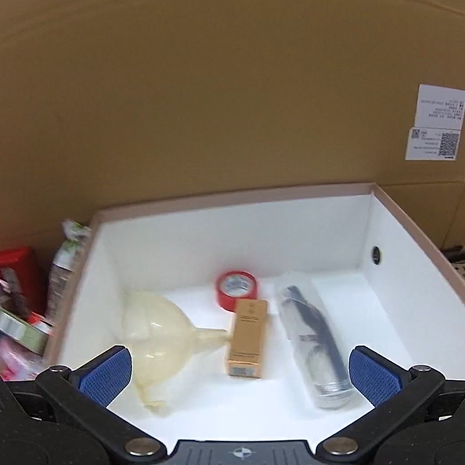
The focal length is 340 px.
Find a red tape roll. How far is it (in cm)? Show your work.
Location: (237, 286)
Edges: (216, 300), (253, 276)
Span in the image = √((253 − 216)² + (300 − 276)²) = 44 px
Actual span ≈ 5.0 cm
Depth = focal length × actual span / span in the image = 340 × 5.0 / 44 = 38.6 cm
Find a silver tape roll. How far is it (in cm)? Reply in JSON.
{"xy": [16, 330], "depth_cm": 26.8}
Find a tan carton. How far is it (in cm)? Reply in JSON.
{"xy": [248, 338], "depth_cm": 31.2}
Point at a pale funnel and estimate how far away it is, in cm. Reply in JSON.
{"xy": [161, 327], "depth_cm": 30.4}
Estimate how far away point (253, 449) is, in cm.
5.4
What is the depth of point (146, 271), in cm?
37.1
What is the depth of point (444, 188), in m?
0.363
